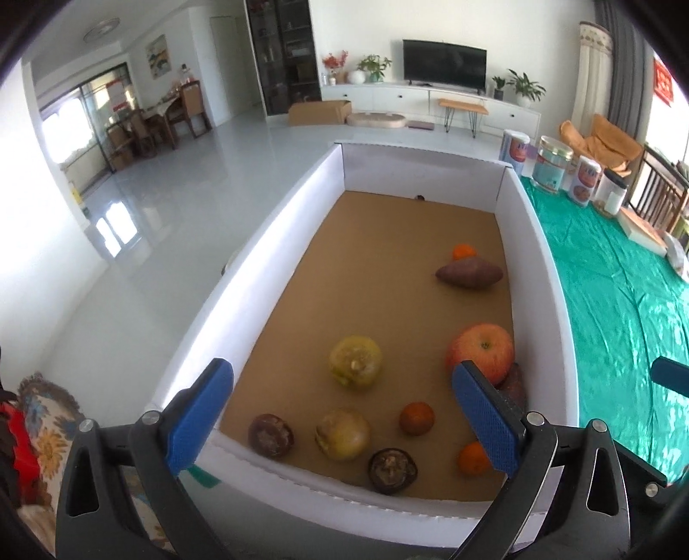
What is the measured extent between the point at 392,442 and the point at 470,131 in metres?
2.920

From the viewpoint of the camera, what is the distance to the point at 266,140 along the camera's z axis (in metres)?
2.323

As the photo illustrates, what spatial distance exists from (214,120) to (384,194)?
165.52 inches

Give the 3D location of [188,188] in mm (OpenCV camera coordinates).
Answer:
(-1301, -825, 1885)

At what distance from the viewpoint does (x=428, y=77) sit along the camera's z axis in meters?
2.038

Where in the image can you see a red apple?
(480,358)

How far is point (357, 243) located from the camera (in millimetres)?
346

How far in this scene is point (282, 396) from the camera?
0.722ft

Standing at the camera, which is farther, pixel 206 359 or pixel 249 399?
pixel 249 399

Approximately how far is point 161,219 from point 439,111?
2.736 metres

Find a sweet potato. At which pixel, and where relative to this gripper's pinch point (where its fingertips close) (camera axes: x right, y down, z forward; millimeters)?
(469, 274), offset (142, -47, 141)

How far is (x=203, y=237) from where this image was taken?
4.607ft

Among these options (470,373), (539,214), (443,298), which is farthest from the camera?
(539,214)

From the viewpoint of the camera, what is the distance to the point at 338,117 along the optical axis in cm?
232.1

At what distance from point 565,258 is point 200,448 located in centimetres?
52.6

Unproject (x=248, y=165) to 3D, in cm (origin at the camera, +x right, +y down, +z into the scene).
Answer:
(-77.8, -100.9, 197.4)

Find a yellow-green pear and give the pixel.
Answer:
(355, 362)

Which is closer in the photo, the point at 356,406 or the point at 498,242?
the point at 356,406

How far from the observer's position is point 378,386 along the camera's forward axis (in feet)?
0.729

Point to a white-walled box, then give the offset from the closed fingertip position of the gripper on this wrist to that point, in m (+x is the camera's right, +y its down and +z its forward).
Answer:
[538, 241], offset (0.201, -0.079, 0.082)

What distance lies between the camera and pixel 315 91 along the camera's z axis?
8.082 ft
